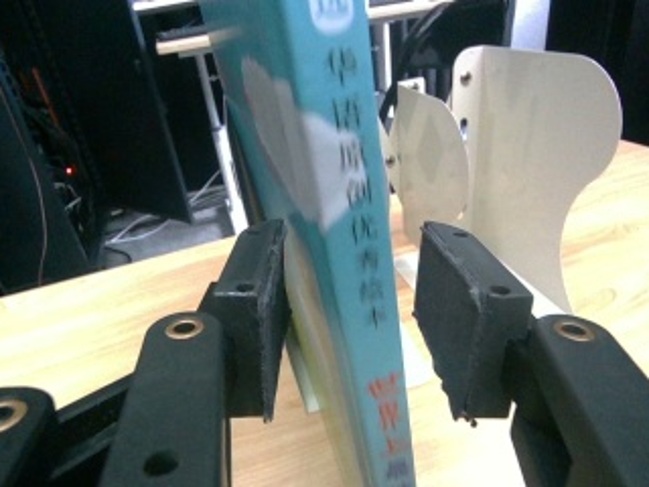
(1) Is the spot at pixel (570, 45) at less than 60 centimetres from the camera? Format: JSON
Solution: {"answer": false}
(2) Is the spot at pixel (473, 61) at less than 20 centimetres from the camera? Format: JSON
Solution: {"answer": false}
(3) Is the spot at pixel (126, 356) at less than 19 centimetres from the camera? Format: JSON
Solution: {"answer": false}
